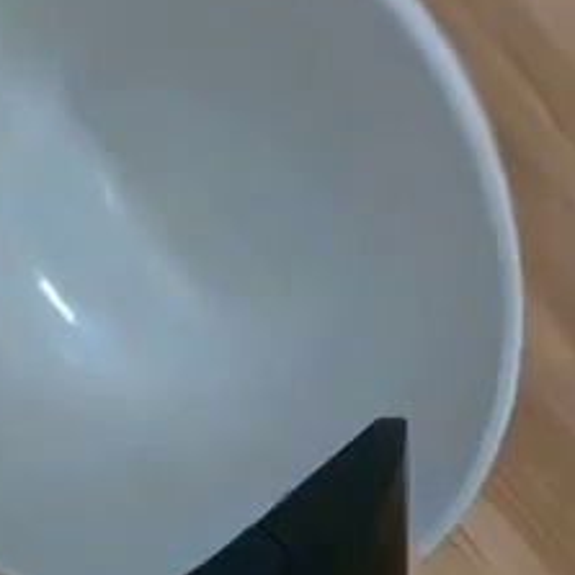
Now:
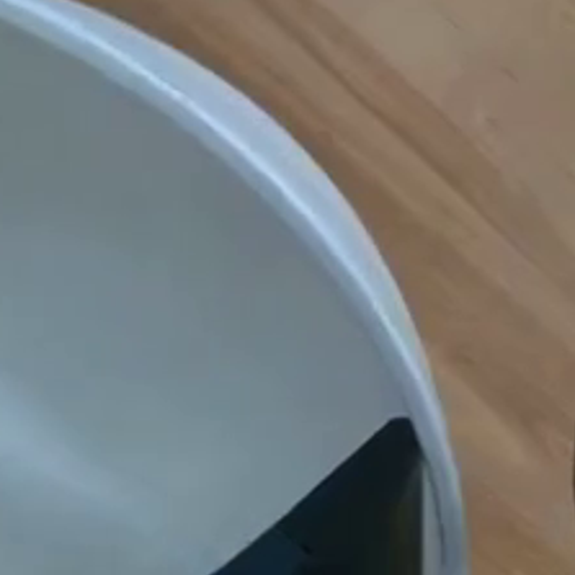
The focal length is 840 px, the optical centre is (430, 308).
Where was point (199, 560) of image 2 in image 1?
[285, 387]
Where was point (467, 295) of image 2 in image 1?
[548, 209]
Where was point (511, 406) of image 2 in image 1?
[570, 316]
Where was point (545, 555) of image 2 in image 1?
out of view
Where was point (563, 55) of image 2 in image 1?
out of view
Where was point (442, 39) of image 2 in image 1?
out of view
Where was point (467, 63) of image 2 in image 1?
out of view
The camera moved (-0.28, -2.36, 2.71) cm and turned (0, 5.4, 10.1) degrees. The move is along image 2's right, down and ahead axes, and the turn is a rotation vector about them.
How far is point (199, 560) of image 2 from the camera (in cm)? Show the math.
Match in image 1: (285, 387)
Lens distortion: small
Corrected for the turn = (285, 387) rotated by (0, -5.4, -10.1) degrees = (219, 420)
Disparity in y = 420 − 560 = -140 px
Pixels from centre = 420 − 308 = 112 px
Depth = (focal length × move down − pixels from centre × move ahead) / disparity = (840 × (-2.36) − 112 × 2.71) / (-140) = (-1982.4 − 303.52) / (-140) = -2285.92 / (-140) = 16.3 cm
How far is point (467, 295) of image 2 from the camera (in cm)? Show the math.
Match in image 1: (548, 209)
Lens distortion: small
Corrected for the turn = (548, 209) rotated by (0, -5.4, -10.1) degrees = (450, 198)
Disparity in y = 198 − 295 = -97 px
Pixels from centre = 198 − 308 = -110 px
Depth = (focal length × move down − pixels from centre × move ahead) / disparity = (840 × (-2.36) − (-110) × 2.71) / (-97) = (-1982.4 − (-298.1)) / (-97) = -1684.3 / (-97) = 17.4 cm
